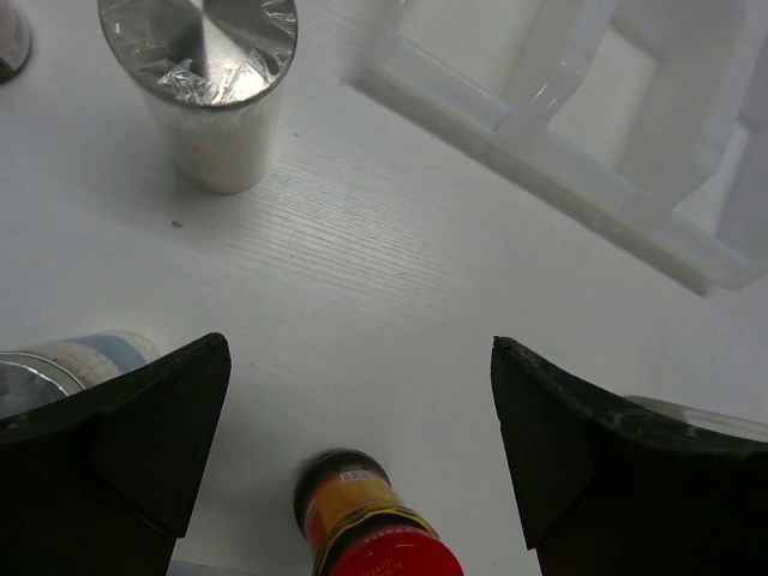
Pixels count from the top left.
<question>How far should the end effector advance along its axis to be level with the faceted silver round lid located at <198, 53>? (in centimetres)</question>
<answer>Roughly 8.9 centimetres</answer>
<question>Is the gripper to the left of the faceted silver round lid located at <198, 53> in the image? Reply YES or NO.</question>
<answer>NO</answer>
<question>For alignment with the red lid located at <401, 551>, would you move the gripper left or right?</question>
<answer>Right</answer>
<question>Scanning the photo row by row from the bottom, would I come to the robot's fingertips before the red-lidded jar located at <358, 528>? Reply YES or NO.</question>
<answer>NO</answer>
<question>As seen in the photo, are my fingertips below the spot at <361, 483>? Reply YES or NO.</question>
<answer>NO</answer>
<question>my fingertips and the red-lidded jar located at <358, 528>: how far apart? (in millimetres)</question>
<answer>Roughly 108 millimetres</answer>
